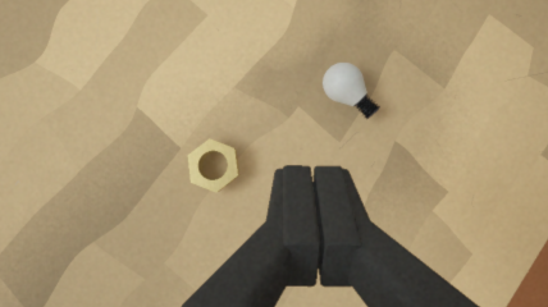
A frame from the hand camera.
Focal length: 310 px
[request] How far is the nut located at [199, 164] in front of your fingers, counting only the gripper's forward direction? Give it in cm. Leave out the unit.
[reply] 9.2
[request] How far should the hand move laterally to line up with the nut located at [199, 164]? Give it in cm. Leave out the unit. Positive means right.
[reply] -6.6
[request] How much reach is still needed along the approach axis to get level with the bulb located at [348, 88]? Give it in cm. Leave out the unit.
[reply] 11.9
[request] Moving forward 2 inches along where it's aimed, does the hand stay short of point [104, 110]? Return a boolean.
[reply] true
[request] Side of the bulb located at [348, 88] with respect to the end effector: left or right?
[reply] right
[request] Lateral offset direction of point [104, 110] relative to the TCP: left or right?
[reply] left
